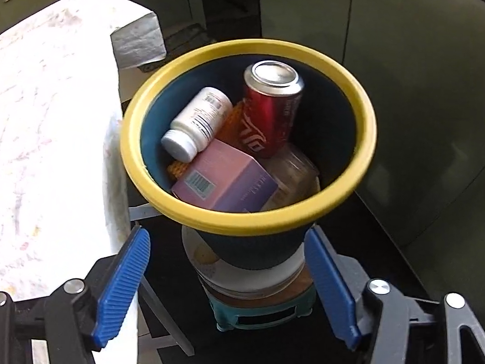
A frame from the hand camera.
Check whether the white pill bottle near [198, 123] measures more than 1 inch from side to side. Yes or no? yes
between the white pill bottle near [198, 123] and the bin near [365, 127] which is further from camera The white pill bottle is deeper.
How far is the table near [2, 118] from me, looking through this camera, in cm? The camera is 22.6 centimetres from the table near [2, 118].
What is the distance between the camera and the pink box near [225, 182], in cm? Looks like 26.2 centimetres.
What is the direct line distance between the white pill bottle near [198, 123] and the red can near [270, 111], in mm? The distance is about 76 millimetres.
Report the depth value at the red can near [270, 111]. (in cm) Its depth is about 28.5 centimetres.
